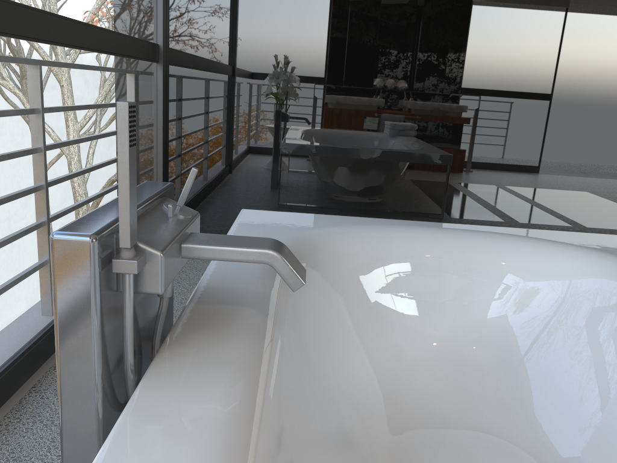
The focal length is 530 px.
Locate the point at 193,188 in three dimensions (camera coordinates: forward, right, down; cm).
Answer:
(299, -64, -21)

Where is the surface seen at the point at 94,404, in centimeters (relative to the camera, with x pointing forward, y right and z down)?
(73, -29, 24)

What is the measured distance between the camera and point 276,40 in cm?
279

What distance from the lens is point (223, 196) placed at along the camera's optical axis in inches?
118

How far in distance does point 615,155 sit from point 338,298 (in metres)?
2.20

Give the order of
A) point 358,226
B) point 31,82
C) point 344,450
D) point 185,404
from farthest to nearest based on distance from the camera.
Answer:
point 31,82
point 358,226
point 344,450
point 185,404

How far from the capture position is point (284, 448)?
2.55 ft

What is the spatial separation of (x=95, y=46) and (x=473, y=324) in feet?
5.35

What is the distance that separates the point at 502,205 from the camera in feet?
9.85

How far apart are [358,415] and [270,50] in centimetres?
203

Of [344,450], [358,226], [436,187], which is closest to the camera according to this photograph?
[344,450]

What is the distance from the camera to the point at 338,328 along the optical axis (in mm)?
1507

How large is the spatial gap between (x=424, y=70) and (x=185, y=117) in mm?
1304

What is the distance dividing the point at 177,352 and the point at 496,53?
255 centimetres

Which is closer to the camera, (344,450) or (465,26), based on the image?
(344,450)

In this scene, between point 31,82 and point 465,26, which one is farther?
point 31,82

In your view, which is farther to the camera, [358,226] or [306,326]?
[358,226]

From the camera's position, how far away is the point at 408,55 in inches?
111

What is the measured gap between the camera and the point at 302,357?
118cm

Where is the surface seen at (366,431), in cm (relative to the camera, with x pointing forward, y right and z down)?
(138, 15, 53)

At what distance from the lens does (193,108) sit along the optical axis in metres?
2.88

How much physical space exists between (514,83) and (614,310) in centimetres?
172

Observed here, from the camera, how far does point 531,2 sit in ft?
8.99
